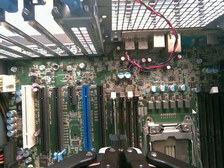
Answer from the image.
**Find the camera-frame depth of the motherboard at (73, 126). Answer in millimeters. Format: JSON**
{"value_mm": 200}

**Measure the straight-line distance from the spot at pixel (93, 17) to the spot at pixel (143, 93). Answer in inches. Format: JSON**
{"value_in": 5.3}

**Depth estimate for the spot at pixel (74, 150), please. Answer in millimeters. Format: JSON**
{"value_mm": 199}

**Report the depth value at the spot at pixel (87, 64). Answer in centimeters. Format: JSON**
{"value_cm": 20.3}

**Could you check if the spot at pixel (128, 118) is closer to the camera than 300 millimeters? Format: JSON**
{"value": true}

